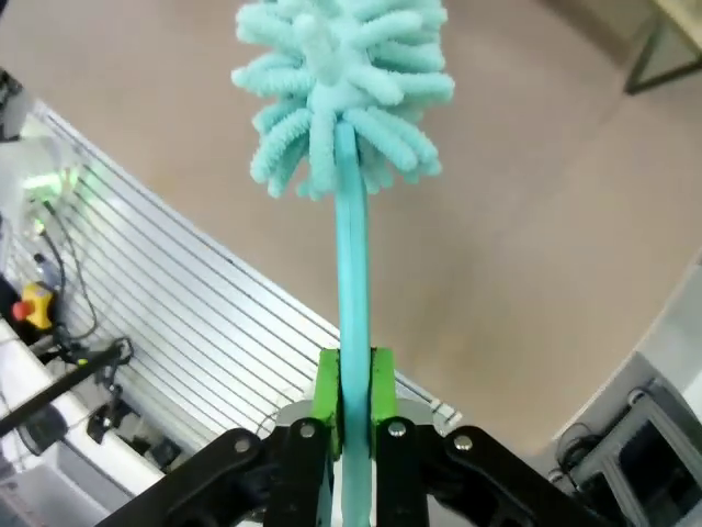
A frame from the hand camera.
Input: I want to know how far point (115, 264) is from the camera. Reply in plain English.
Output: The camera is separated from point (115, 264) by 65.4 centimeters.
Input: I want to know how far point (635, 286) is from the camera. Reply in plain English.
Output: The camera is separated from point (635, 286) by 38.8 centimeters.
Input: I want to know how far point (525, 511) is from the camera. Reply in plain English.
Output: The camera is separated from point (525, 511) by 6.9 centimeters.
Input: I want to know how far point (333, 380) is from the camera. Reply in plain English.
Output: The camera is separated from point (333, 380) by 12.4 centimeters.
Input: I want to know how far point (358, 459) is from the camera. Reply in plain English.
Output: The camera is separated from point (358, 459) by 12.5 centimeters.
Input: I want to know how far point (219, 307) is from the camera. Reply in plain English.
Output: The camera is separated from point (219, 307) by 63.6 centimeters.
